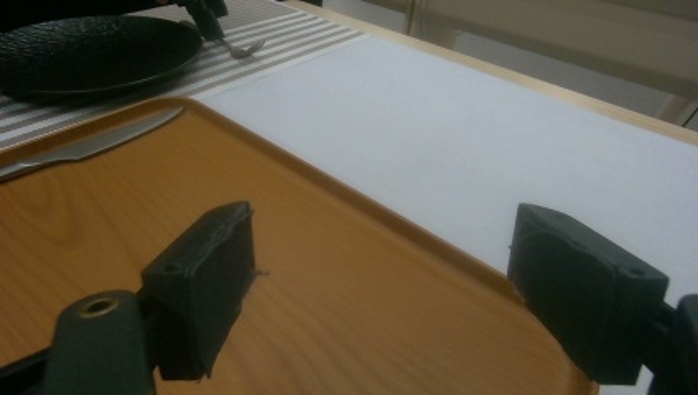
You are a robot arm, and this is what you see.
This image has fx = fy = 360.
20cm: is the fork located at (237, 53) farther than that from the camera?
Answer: yes
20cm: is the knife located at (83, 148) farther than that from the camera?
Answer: yes
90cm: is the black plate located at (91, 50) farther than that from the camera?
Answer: no
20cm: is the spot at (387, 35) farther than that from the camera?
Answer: yes
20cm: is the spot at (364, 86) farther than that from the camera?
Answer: yes
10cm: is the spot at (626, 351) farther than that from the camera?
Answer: no
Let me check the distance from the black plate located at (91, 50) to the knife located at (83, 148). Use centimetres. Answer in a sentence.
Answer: The segment joining the black plate located at (91, 50) and the knife located at (83, 148) has a length of 19cm.
